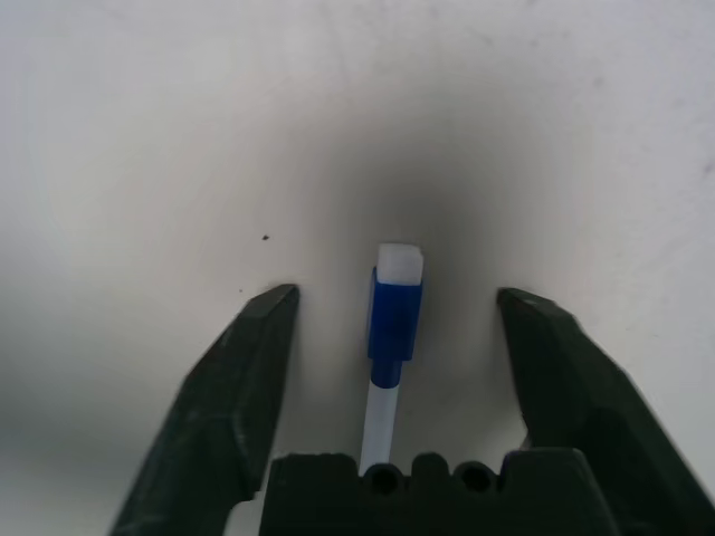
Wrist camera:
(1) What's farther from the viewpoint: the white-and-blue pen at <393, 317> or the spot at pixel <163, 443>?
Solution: the white-and-blue pen at <393, 317>
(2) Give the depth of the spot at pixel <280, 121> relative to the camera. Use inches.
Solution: 4 in
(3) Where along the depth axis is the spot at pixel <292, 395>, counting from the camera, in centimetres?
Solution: 13 cm
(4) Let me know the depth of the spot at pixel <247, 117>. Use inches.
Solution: 4 in
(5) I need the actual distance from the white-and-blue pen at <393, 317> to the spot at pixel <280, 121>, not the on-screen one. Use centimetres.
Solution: 6 cm
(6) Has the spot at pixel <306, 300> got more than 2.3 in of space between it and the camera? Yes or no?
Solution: yes
